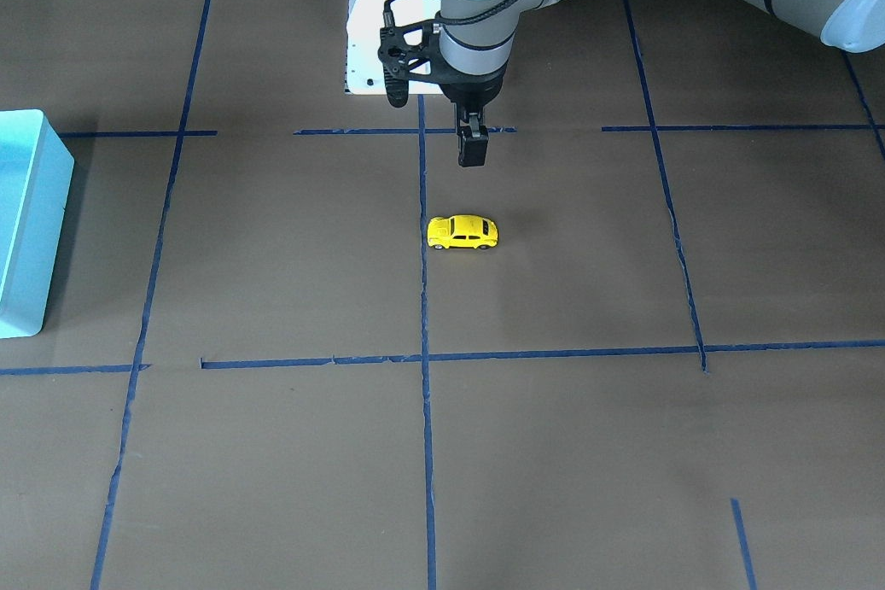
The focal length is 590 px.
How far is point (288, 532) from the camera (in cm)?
73.5
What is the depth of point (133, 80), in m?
1.013
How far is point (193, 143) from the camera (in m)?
0.964
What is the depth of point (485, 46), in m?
0.558
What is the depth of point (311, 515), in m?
0.746
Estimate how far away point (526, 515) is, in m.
0.752
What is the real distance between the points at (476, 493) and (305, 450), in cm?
23.1
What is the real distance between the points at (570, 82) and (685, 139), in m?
0.227
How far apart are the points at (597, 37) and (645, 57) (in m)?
0.098
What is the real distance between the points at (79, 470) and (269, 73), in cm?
68.2
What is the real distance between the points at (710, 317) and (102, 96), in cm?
105.3
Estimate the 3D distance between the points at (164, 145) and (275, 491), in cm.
58.9
